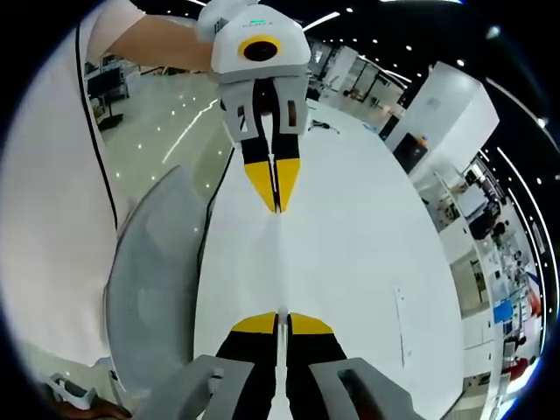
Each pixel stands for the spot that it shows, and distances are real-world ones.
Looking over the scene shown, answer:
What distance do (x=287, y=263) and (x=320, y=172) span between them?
0.428m

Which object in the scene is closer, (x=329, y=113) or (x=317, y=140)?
(x=317, y=140)

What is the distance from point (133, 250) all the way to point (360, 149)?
48.13 inches

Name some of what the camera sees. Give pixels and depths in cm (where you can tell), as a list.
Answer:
- bag (280, 262): 44.3 cm
- table (350, 245): 54.5 cm
- grey mesh chair (153, 280)

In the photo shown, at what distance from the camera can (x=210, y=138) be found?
2.250m

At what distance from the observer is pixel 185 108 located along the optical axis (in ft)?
8.387

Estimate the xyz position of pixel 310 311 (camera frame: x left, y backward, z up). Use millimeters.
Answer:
(-67, -395, -202)

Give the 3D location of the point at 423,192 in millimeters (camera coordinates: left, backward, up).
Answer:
(-2384, -2412, 530)

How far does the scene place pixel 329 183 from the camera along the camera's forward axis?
27.18 inches

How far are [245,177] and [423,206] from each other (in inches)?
43.63

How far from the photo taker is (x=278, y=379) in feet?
0.931

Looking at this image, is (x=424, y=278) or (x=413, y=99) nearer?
(x=424, y=278)

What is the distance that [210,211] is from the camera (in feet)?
1.547

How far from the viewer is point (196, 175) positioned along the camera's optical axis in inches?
71.98

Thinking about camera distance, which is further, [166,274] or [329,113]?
[329,113]

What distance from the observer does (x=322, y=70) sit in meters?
4.380

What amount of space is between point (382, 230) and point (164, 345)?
75.2cm

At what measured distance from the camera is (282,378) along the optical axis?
28.6cm
